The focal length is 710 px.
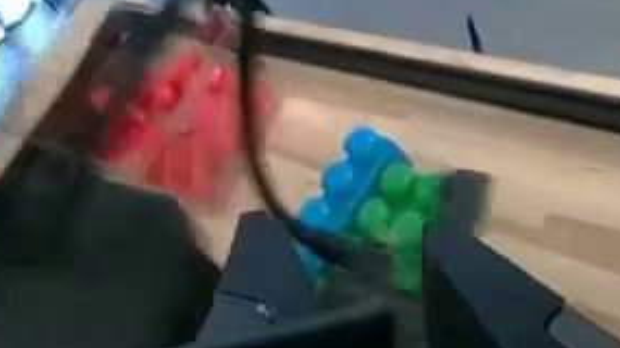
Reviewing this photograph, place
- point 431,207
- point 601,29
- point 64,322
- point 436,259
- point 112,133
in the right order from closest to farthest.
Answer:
point 436,259 < point 64,322 < point 431,207 < point 112,133 < point 601,29

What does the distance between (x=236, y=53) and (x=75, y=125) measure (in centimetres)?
23.3

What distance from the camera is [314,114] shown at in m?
0.645

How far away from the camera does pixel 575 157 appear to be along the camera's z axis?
1.620 ft

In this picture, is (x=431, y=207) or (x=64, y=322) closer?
(x=64, y=322)

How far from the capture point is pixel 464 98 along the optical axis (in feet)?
1.860

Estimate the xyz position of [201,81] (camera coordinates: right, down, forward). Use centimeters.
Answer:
(-10.2, -8.9, 67.8)

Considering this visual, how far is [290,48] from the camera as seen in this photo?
69.3cm

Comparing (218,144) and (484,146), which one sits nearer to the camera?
(484,146)

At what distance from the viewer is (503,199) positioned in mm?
510

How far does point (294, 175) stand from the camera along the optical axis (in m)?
0.624

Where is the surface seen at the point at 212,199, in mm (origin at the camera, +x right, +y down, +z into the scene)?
(-86, 21, 649)

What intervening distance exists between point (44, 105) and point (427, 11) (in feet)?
3.948

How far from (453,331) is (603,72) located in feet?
5.038

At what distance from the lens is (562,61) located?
1.536 m

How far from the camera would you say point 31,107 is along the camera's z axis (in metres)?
0.857

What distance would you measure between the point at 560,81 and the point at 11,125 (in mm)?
645

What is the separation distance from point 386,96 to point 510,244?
0.183 metres

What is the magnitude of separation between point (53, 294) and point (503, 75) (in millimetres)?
416

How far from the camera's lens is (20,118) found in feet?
2.832

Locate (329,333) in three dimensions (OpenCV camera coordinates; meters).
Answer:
(0.002, 0.012, 0.054)

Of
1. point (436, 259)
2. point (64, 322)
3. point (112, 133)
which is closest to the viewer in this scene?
point (436, 259)

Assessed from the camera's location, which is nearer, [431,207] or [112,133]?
[431,207]
